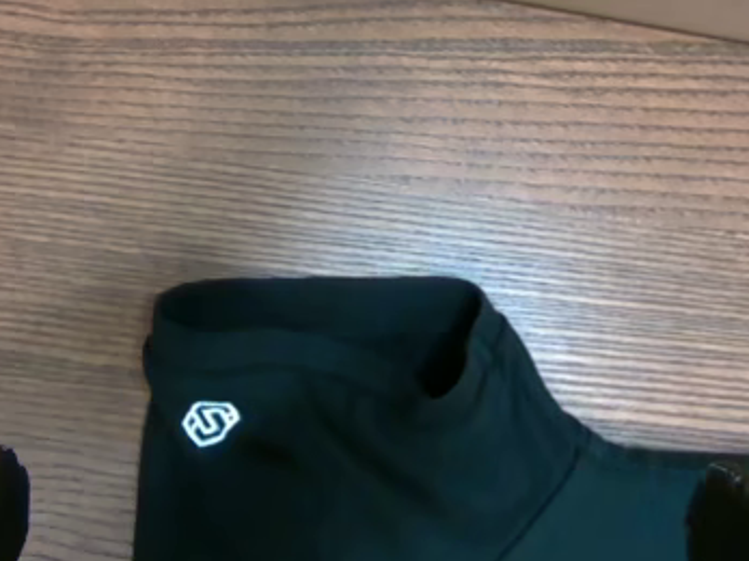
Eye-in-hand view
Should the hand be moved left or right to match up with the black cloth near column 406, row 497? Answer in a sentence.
To reach the black cloth near column 406, row 497, the hand has to go right.
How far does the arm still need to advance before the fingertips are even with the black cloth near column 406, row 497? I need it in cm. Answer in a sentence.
The gripper's remaining advance to be level with the black cloth near column 406, row 497 is 11.4 cm.
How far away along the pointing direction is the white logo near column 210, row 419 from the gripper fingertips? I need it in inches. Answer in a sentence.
Counting only the direction the gripper points, the white logo near column 210, row 419 is ahead of the jaw tips by 4.9 in.
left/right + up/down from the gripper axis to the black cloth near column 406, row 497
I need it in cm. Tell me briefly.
Shift 1.6 cm right and 12.2 cm down.
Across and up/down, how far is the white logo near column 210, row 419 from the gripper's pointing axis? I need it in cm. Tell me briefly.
Shift 5.4 cm left and 9.4 cm down.
